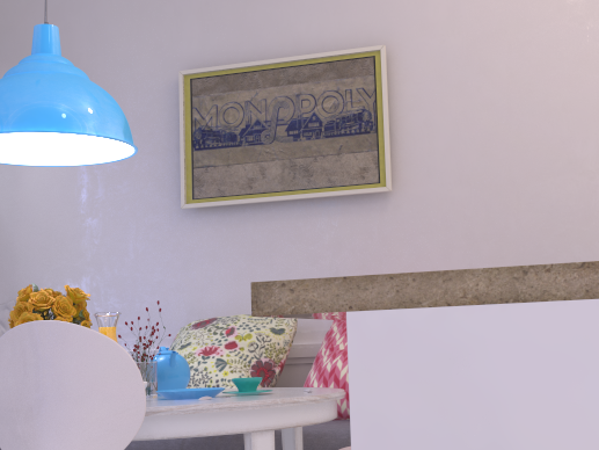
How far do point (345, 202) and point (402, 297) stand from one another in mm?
3128

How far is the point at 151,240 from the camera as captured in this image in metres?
4.73

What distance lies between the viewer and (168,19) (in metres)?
4.82

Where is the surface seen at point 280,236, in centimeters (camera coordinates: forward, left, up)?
(450, 8, -5)

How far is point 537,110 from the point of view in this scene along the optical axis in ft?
13.6

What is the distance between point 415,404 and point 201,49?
12.0 ft

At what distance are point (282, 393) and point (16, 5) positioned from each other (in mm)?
2974

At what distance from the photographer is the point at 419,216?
169 inches

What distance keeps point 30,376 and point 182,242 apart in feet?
7.42

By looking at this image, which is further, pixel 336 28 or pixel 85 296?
pixel 336 28

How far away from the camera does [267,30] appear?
15.2ft

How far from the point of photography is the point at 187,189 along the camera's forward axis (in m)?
4.62

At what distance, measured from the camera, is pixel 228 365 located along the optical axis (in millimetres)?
4056

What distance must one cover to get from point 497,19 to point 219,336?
175 cm

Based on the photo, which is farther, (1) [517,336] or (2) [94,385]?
(2) [94,385]

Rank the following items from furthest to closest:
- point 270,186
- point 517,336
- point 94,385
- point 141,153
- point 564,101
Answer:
point 141,153 → point 270,186 → point 564,101 → point 94,385 → point 517,336

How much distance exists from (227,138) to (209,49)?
45 cm

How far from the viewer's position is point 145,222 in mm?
4750

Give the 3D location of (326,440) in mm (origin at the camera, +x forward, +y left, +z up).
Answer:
(3528, -93, -736)

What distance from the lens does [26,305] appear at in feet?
9.72

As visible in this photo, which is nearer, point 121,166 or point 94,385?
point 94,385

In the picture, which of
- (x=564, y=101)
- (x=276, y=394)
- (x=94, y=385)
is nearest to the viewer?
(x=94, y=385)

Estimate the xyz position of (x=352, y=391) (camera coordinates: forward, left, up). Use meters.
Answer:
(1.30, -0.07, -0.21)
